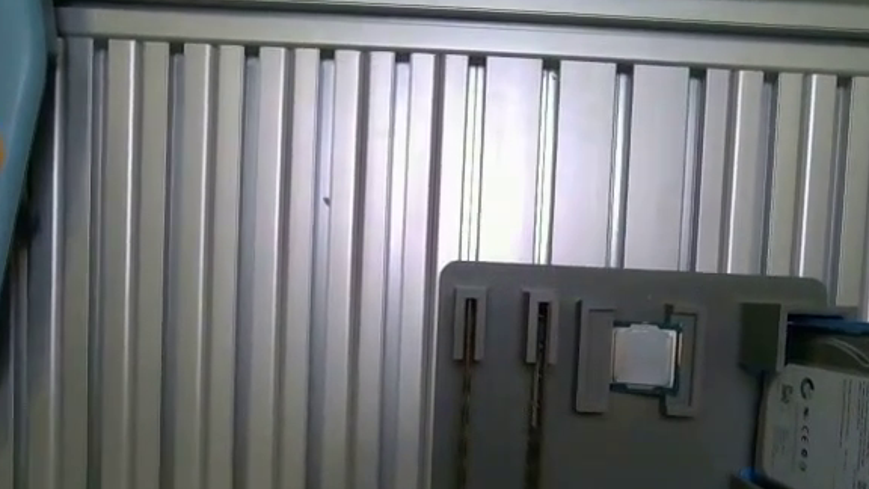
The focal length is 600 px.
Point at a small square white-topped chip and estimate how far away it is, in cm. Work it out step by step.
Location: (644, 347)
Edge pixels: (613, 356), (678, 356)
Size in pixels = 678 - 613 = 65 px
Actual size ~ 3.2 cm
Depth = focal length * actual size / size in pixels = 600 * 3.2 / 65 = 29.5 cm
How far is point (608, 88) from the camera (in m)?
0.31
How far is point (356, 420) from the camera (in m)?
0.32
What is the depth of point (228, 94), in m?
0.31
